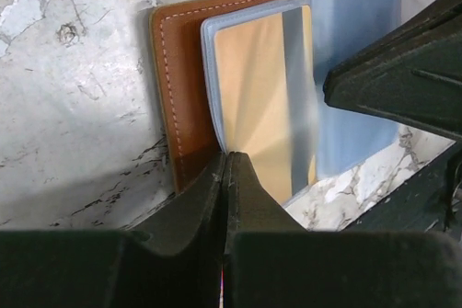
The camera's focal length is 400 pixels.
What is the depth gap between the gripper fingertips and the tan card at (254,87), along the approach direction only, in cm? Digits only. 2.1
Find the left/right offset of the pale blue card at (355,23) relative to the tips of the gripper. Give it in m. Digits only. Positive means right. 0.059
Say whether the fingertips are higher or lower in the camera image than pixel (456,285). higher
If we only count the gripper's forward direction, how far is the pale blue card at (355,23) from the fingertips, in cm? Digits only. 7.0
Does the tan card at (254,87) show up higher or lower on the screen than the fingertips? higher
